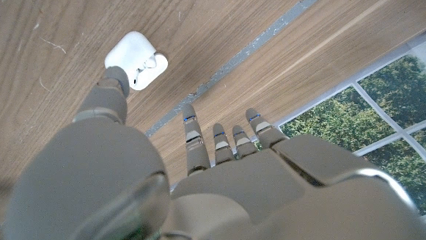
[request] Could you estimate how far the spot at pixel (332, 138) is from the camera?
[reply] 386 mm
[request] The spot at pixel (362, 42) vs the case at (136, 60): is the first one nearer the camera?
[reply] no
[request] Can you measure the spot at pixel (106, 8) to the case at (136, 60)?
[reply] 49 mm
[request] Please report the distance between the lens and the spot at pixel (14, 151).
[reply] 239 mm
